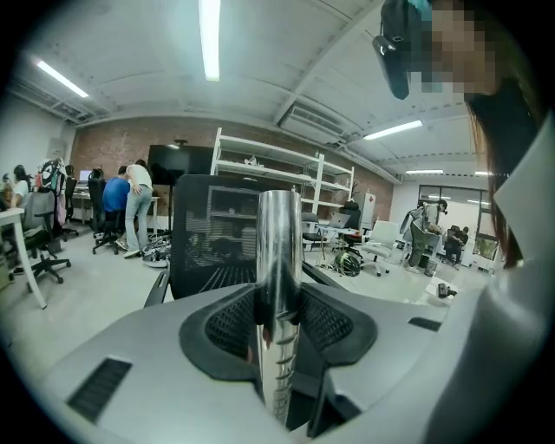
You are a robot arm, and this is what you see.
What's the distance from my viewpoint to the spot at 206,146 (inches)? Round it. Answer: 94 inches
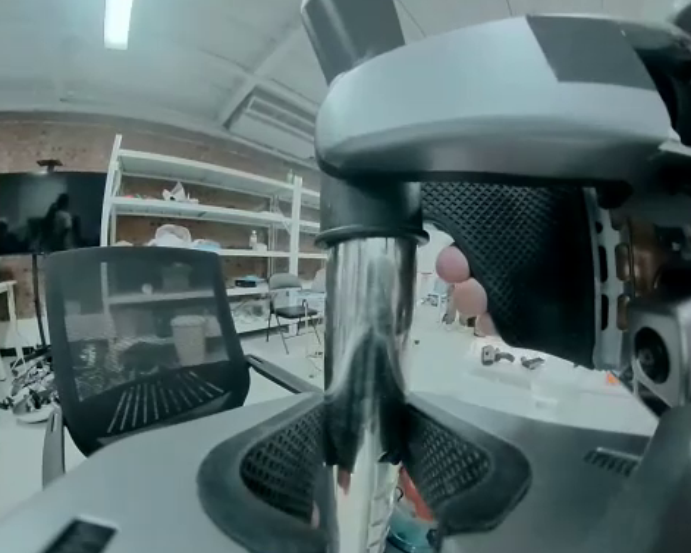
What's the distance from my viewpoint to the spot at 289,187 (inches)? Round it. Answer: 109 inches
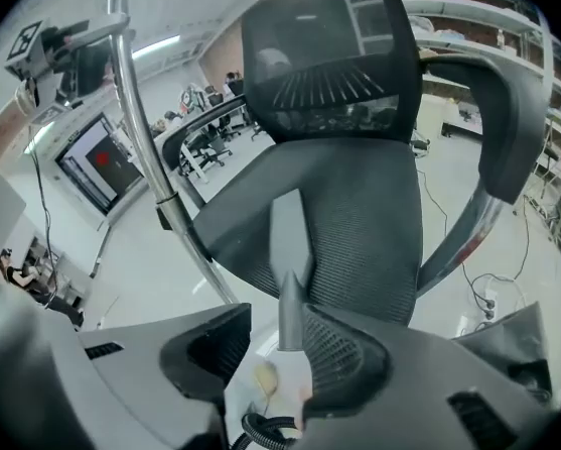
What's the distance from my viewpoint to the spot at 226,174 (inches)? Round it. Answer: 74 inches
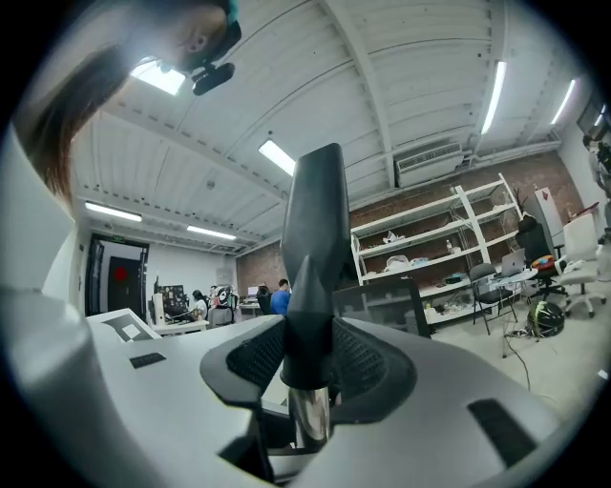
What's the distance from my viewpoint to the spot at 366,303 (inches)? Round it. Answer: 26 inches
